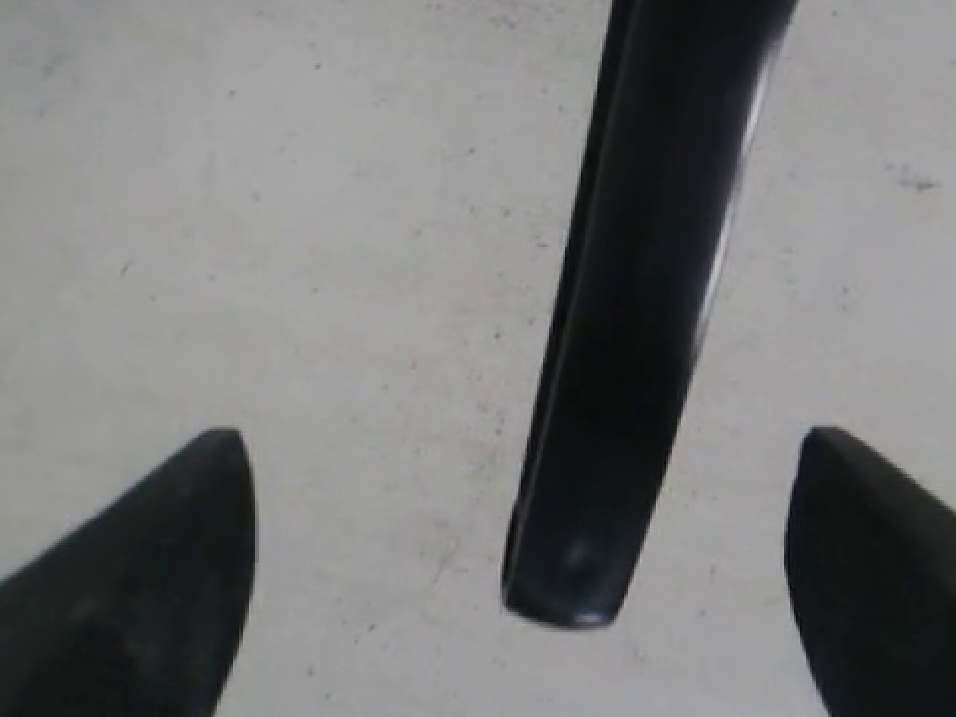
<question>Are the gripper and the cutter blade at <662, 200> aligned to within 2 cm?</question>
<answer>no</answer>
<question>Along the tool's pointing axis, how far past the tip is the cutter blade at <662, 200>?</question>
<answer>about 1.0 cm</answer>
